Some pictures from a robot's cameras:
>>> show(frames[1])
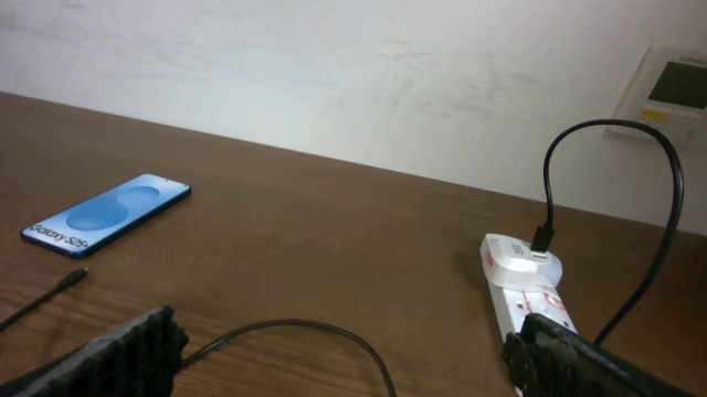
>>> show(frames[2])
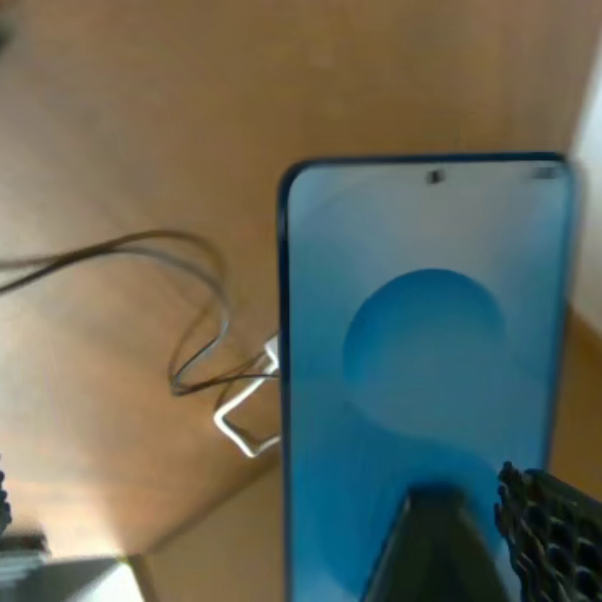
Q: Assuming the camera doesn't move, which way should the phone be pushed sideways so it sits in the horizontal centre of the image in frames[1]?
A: Right
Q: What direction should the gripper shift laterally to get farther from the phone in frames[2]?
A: Left
